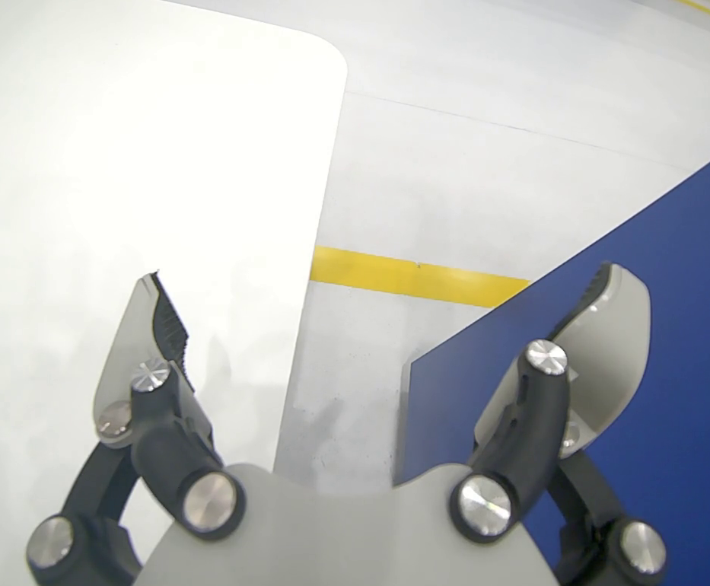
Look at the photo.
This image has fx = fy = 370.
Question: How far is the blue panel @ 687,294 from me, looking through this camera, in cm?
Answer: About 20.3cm.

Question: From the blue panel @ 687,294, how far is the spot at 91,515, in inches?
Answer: About 11.1in.

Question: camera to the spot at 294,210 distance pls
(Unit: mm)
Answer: About 255mm.

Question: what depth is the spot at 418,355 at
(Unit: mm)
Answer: About 852mm.

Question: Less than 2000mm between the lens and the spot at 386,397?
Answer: Yes.

